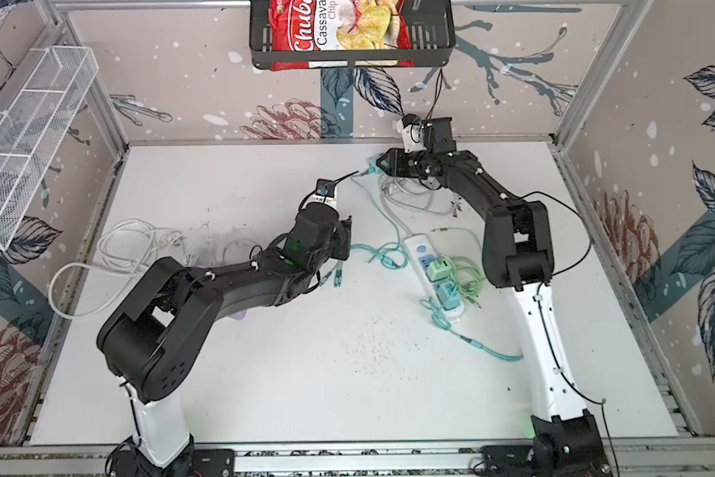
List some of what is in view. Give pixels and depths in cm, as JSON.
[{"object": "white wire mesh shelf", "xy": [16, 146], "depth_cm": 80.7}, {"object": "red cassava chips bag", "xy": [307, 12], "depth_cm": 90.7}]
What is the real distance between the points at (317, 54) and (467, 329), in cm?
61.2
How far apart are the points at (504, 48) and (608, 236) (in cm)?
50.9
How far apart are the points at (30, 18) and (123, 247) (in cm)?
51.1
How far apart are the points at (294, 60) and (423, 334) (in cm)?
59.4
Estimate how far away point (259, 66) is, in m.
0.95
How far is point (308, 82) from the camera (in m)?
1.17
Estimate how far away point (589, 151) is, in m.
1.20
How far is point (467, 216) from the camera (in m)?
1.09
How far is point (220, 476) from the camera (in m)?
0.74
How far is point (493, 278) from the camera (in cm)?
74.1
